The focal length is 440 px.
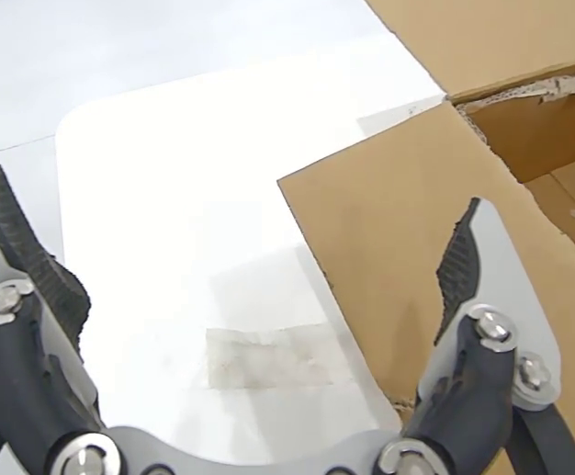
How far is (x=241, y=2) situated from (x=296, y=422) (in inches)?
63.55

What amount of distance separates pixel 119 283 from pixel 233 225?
0.11 meters

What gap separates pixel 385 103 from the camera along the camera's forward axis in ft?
1.63

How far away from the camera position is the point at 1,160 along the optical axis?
1174 mm

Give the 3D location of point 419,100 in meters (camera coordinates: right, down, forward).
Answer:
(0.150, -0.154, 0.498)

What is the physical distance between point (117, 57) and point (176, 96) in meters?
1.12

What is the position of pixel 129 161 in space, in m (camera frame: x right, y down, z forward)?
(-0.165, -0.078, 0.441)

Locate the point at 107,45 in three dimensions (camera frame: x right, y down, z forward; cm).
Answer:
(-63.5, -67.4, 143.1)

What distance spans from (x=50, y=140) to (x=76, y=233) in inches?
39.68

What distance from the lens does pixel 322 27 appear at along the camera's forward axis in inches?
59.68

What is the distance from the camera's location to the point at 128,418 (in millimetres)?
330

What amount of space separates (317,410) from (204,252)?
0.16 m

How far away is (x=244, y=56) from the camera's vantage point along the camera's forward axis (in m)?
1.43

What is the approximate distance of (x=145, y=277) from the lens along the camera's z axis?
384mm

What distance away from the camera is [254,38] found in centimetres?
147.4

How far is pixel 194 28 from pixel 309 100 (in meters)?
1.21

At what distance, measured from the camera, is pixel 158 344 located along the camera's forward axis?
357 mm

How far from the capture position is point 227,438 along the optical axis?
32.7 centimetres
